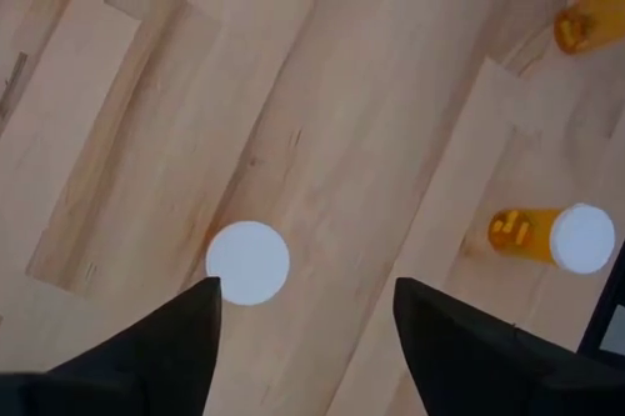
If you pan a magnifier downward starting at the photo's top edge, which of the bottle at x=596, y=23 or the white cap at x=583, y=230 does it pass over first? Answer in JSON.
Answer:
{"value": "the bottle"}
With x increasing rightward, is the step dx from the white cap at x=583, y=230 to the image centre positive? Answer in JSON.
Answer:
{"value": "no"}
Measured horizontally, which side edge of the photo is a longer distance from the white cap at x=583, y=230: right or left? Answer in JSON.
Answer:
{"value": "left"}
